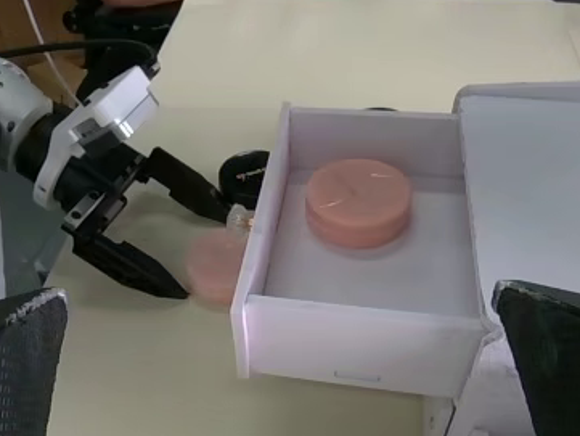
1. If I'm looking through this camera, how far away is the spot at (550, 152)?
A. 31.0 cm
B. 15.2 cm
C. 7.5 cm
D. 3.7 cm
A
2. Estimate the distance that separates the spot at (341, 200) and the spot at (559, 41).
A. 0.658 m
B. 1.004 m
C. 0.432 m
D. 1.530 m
C
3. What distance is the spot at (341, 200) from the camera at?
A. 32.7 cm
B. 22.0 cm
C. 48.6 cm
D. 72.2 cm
A
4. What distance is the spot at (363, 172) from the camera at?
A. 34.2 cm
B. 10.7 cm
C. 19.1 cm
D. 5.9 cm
A
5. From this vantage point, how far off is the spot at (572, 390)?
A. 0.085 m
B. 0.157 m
A
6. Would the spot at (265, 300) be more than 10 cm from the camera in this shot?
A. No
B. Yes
B
